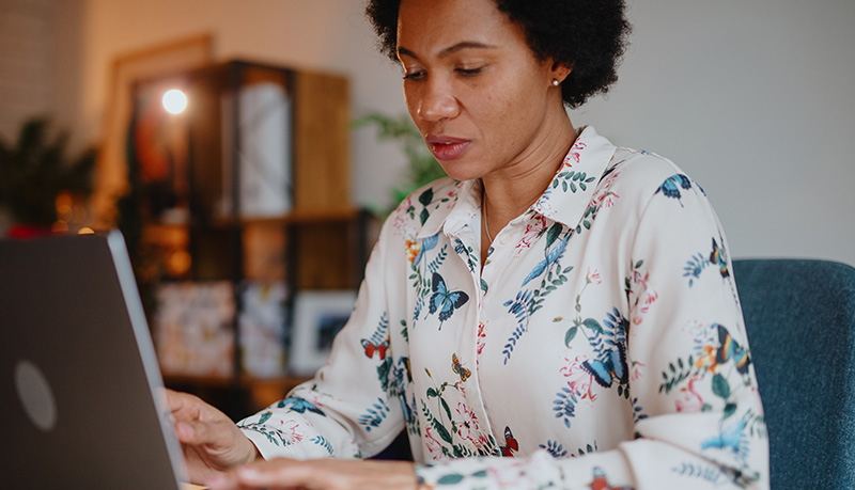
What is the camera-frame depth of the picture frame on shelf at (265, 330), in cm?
270.3
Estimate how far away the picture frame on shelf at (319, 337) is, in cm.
261.1
